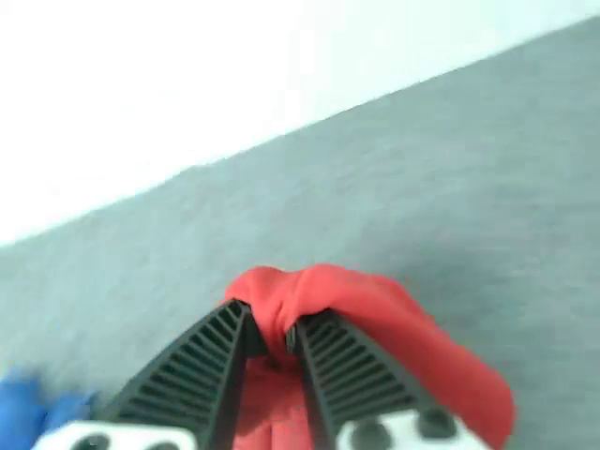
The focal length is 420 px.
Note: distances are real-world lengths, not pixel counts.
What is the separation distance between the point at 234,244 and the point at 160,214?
11.2cm

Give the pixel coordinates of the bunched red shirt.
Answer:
(374, 313)

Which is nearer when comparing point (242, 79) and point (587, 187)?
point (587, 187)

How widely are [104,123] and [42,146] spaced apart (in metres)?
0.076

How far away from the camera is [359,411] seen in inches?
3.25

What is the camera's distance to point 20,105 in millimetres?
434

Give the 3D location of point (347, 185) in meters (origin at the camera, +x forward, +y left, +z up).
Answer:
(0.448, -0.052, 0.044)

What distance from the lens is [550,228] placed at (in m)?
0.368

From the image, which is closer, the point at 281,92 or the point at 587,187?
the point at 587,187

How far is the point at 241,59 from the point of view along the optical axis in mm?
443

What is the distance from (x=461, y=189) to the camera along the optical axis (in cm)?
41.0

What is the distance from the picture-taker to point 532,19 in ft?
1.547

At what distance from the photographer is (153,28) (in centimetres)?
39.2

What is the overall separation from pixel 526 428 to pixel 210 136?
0.418 m

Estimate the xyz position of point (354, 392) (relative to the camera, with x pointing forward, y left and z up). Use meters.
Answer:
(0.088, -0.012, -0.034)

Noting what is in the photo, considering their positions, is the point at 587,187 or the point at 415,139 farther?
the point at 415,139

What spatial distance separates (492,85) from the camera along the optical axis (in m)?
0.470

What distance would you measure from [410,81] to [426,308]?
0.282 metres
